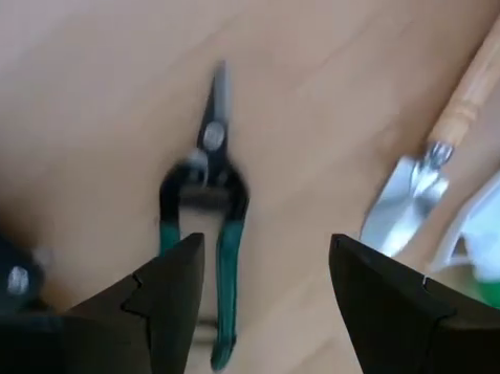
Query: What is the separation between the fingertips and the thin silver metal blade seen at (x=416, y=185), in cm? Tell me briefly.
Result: 14 cm, roughly.
